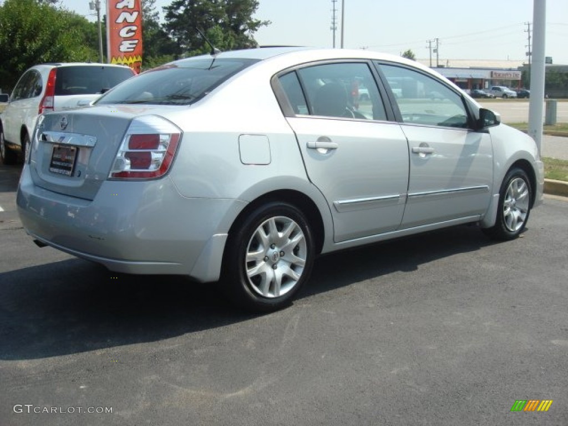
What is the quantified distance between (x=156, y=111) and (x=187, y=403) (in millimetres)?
1738

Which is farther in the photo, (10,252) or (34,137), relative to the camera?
(10,252)

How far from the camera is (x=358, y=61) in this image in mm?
4918

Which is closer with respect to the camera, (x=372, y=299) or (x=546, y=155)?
(x=372, y=299)

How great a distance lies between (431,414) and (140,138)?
6.88ft

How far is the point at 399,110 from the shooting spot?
5020mm

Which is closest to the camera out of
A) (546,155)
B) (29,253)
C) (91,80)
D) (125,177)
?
(125,177)

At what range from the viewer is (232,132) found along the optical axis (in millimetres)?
3896

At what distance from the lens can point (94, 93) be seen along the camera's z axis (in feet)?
31.6

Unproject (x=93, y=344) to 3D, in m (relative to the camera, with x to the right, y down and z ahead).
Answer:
(-1.07, 0.74, 3.71)

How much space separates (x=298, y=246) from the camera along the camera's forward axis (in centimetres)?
432

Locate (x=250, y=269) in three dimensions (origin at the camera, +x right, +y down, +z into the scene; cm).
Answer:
(-21, 35, 407)

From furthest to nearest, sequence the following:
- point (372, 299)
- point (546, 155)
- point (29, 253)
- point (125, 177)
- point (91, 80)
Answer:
point (546, 155) > point (91, 80) > point (29, 253) > point (372, 299) > point (125, 177)

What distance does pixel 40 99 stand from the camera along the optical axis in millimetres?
9461

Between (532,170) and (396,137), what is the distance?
206 centimetres

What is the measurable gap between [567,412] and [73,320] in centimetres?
280

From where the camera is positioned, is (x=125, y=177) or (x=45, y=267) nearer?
(x=125, y=177)

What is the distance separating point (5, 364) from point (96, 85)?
7056mm

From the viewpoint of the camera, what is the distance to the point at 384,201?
4.78m

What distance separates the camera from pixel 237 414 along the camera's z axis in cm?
297

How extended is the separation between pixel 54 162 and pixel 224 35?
48.6m

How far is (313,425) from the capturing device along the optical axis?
2.88m

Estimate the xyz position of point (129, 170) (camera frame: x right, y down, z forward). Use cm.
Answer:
(-85, -23, 366)
